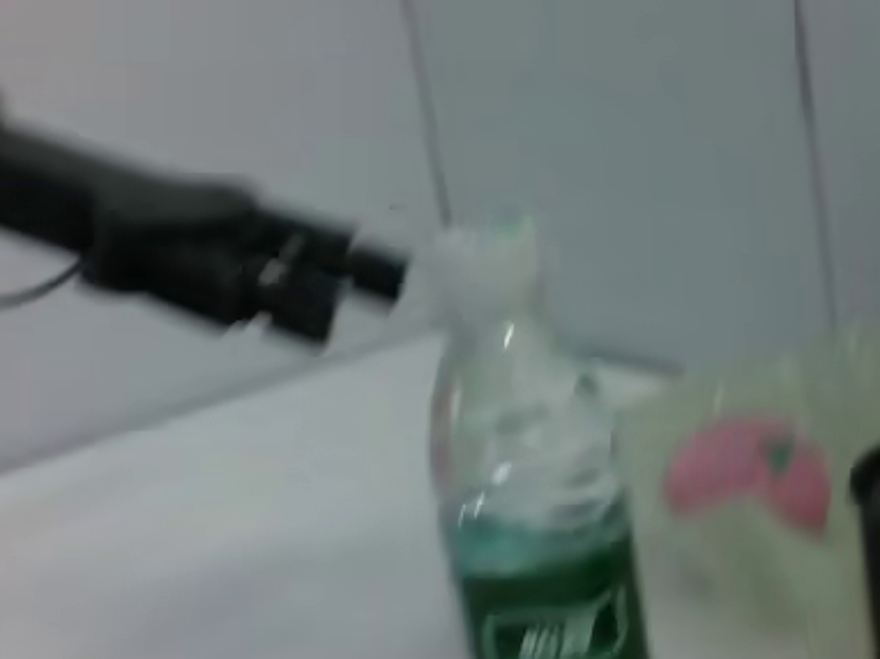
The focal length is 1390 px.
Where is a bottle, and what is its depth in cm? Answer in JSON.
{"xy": [533, 510], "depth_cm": 41.3}
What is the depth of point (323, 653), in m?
0.572
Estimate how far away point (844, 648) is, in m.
0.505
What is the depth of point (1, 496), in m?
0.841
